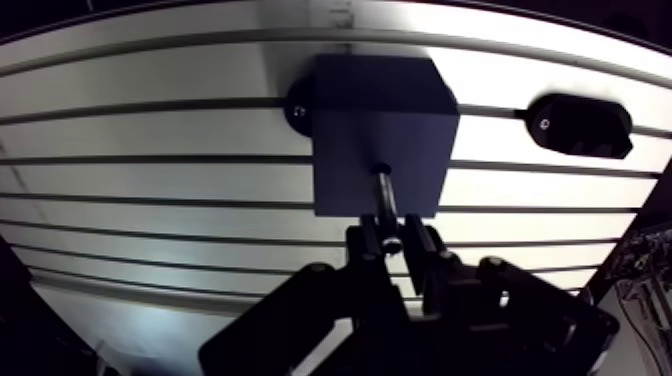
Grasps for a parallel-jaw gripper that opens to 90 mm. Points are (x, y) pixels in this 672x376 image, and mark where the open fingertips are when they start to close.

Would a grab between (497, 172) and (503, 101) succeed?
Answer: No

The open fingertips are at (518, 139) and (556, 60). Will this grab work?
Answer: No

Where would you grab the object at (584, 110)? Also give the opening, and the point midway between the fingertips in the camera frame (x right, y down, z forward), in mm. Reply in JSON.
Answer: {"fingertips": [[600, 159], [617, 82]], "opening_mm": 75, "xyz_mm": [227, -54, 236]}

